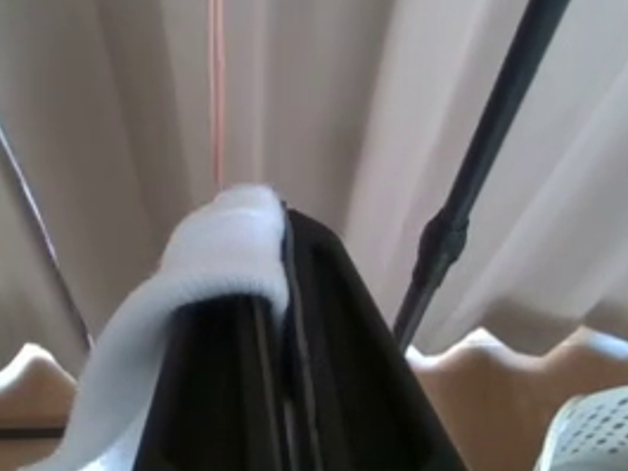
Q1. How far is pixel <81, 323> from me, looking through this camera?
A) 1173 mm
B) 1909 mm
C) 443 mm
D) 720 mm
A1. A

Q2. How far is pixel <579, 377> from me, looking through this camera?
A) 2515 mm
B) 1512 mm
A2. B

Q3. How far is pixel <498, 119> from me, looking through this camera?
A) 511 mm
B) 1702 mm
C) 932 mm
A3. A

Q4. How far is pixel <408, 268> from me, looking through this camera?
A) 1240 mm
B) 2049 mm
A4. A

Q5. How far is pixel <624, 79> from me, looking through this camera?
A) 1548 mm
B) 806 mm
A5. B

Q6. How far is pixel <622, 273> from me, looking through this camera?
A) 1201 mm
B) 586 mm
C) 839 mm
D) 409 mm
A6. A

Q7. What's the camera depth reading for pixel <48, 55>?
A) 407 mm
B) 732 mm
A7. B

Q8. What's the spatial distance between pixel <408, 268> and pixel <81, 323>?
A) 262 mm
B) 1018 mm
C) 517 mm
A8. C

